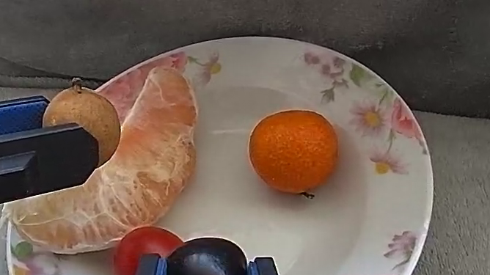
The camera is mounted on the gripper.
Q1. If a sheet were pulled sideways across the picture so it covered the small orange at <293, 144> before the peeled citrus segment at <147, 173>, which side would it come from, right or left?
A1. right

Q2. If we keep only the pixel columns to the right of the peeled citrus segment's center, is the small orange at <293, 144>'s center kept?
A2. yes

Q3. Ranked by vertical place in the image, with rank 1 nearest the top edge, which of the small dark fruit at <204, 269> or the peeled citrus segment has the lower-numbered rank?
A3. the peeled citrus segment

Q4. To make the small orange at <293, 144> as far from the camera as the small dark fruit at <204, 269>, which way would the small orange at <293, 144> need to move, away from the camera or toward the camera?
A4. toward the camera

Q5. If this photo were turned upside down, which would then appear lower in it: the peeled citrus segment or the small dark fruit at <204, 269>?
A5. the peeled citrus segment

